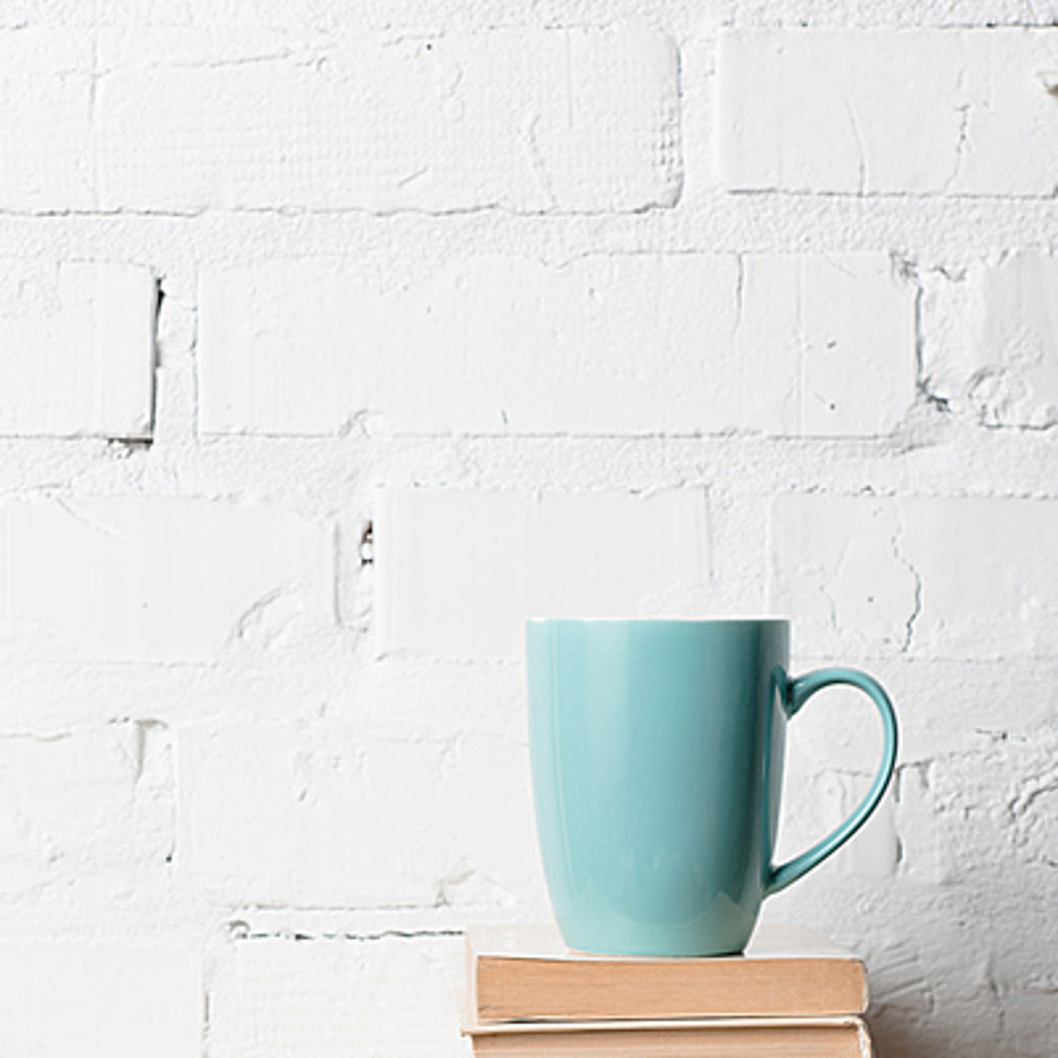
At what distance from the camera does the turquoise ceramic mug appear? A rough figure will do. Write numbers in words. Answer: Eighty-eight centimetres.
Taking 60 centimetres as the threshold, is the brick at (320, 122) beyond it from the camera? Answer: Yes.
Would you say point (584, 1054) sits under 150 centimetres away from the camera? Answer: Yes.
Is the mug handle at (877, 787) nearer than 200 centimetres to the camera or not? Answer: Yes.
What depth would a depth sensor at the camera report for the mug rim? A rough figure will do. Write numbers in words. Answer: Eighty-eight centimetres.
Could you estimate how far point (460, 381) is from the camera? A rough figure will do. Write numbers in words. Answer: One hundred four centimetres.
